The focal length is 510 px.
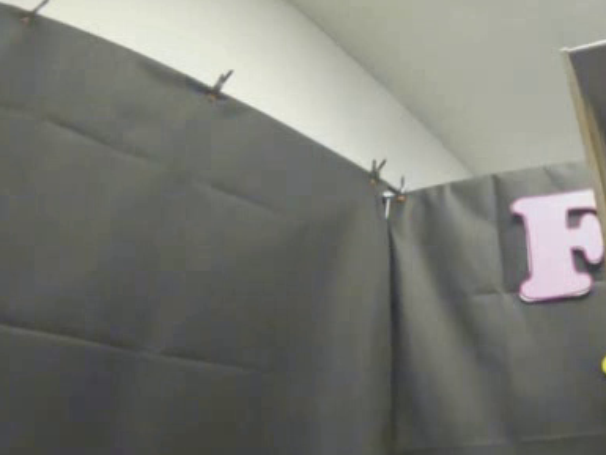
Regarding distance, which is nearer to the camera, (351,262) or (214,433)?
(214,433)

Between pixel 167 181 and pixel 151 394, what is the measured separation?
0.61 meters

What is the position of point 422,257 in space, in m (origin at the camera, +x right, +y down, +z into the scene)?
(0.380, 0.109, 1.572)

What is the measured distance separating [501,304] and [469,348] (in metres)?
0.17

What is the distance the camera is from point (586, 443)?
0.93 metres

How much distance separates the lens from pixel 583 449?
92.4 cm

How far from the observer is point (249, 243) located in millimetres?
1412

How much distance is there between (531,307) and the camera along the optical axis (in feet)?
4.03

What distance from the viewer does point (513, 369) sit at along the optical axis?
1.16 m

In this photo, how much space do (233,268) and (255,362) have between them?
0.921 ft

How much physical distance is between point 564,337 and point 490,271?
340 mm

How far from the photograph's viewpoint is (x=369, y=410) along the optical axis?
1305 millimetres

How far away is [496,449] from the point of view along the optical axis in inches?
42.12

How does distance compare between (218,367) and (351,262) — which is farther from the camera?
(351,262)

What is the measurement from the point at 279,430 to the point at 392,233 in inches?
34.03

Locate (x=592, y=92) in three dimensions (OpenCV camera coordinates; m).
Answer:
(0.556, -0.361, 0.918)

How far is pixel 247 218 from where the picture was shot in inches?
57.22

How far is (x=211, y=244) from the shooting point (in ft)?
4.36

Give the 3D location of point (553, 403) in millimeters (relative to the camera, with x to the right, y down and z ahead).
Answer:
(598, 484, 1038)

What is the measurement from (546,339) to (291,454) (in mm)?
734
